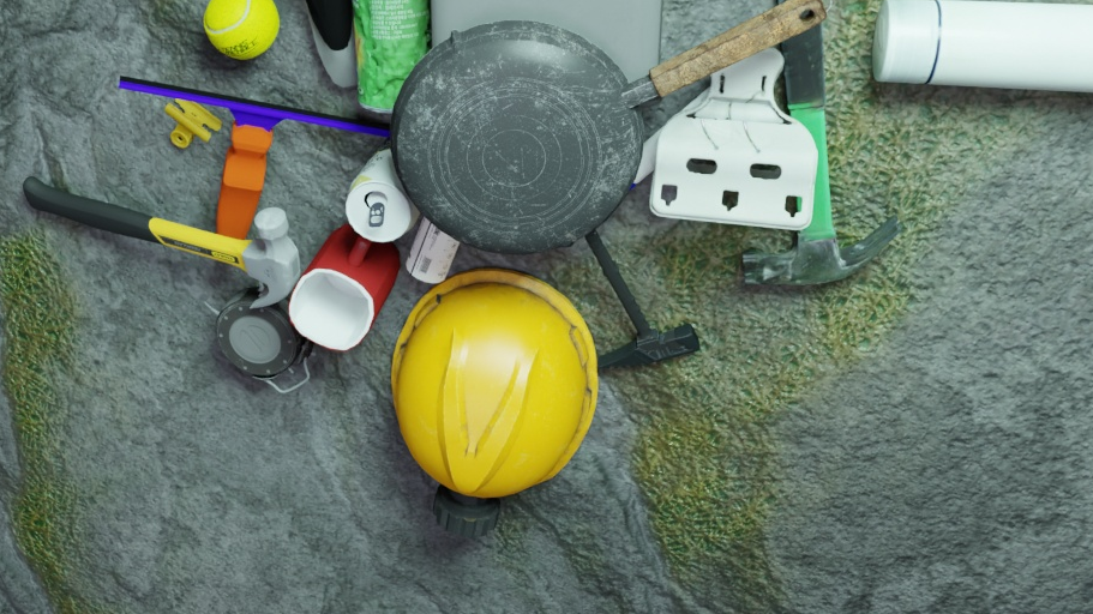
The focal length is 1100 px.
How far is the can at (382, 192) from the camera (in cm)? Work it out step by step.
Edges: (368, 161), (402, 236)
Actual span across the view ≈ 7.4 cm
Span in pixels = √((402 − 368)² + (236 − 161)²) = 82 px
Depth = focal length × actual span ÷ span in pixels = 1100 × 7.4 ÷ 82 = 99.3 cm
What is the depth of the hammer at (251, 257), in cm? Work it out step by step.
Edges: (29, 205), (290, 238)
Actual span across the view ≈ 25.8 cm
Span in pixels = √((290 − 29)² + (238 − 205)²) = 263 px
Depth = focal length × actual span ÷ span in pixels = 1100 × 25.8 ÷ 263 = 107.9 cm
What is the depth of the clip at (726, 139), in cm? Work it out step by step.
Edges: (640, 159), (818, 159)
Actual span across the view ≈ 14.5 cm
Span in pixels = 818 − 640 = 178 px
Depth = focal length × actual span ÷ span in pixels = 1100 × 14.5 ÷ 178 = 89.6 cm
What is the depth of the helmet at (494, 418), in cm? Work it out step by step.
Edges: (479, 268), (479, 535)
Actual span across the view ≈ 25.4 cm
Span in pixels = 535 − 268 = 267 px
Depth = focal length × actual span ÷ span in pixels = 1100 × 25.4 ÷ 267 = 104.6 cm
